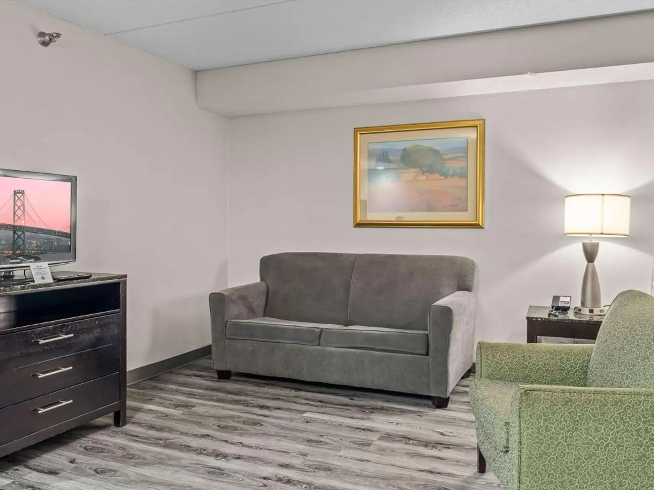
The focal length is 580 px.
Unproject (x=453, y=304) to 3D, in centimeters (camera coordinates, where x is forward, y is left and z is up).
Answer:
(372, -81, -38)

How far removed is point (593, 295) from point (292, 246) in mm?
2459

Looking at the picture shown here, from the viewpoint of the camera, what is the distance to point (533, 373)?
259cm

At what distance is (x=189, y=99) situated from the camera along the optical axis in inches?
186

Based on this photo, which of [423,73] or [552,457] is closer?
[552,457]

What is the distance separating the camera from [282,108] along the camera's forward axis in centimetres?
490

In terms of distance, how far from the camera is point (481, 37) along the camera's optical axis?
151 inches

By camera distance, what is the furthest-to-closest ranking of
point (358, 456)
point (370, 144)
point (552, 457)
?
point (370, 144) → point (358, 456) → point (552, 457)

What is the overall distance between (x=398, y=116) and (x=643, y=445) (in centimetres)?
322

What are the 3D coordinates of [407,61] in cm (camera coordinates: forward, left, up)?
(406, -57, 131)

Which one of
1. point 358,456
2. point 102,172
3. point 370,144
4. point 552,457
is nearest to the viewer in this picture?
point 552,457

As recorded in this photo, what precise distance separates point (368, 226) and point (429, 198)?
0.55 m

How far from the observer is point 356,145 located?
15.7 feet

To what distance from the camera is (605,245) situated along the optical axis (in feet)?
13.4

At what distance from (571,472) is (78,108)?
340 centimetres

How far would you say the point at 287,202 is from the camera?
201 inches

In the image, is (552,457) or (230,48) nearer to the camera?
(552,457)

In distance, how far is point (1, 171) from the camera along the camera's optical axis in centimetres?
286

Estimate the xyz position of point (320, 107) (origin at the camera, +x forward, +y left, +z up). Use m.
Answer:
(4.86, 0.06, 1.17)

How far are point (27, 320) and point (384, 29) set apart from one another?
9.09 ft

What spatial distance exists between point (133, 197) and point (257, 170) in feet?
4.42

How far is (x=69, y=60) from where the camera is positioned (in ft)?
11.9

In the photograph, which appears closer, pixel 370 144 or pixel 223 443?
pixel 223 443
